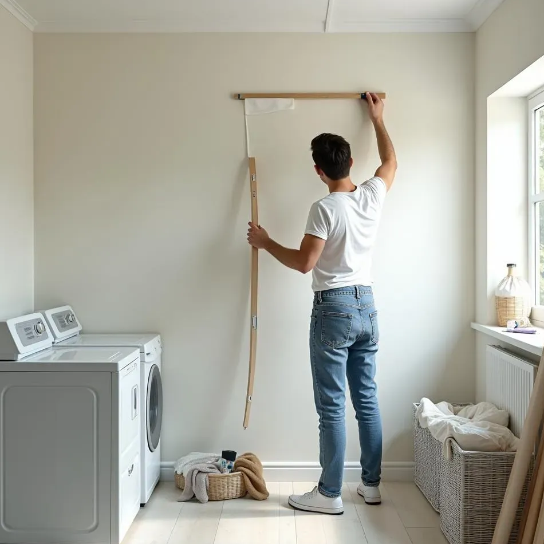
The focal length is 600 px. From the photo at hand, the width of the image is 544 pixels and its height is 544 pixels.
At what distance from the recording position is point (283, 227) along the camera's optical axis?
3.03 m

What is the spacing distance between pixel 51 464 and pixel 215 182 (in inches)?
59.5

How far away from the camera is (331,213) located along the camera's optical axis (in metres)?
2.53

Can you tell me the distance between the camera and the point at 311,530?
2.48m

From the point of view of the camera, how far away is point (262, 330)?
3.04 metres

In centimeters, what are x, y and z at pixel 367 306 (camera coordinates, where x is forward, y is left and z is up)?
(261, -42, -15)

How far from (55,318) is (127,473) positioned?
81 centimetres

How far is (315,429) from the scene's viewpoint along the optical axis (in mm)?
3053

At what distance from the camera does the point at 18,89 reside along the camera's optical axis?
9.43 ft

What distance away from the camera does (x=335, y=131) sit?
3.02m

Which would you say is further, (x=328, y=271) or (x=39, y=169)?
(x=39, y=169)

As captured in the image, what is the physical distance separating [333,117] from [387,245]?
27.9 inches

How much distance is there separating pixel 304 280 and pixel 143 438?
1086mm

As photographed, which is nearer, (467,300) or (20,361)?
(20,361)

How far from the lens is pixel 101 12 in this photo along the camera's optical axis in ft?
9.48

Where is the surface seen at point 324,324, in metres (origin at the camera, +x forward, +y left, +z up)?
(2.56, -0.23, -0.23)

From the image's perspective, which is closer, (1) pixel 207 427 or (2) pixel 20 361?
(2) pixel 20 361

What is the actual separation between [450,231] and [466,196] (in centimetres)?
20

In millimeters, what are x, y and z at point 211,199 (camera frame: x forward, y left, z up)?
(3040, 312, 370)

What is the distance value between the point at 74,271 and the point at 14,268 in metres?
0.31

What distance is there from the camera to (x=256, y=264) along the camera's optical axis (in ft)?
9.60
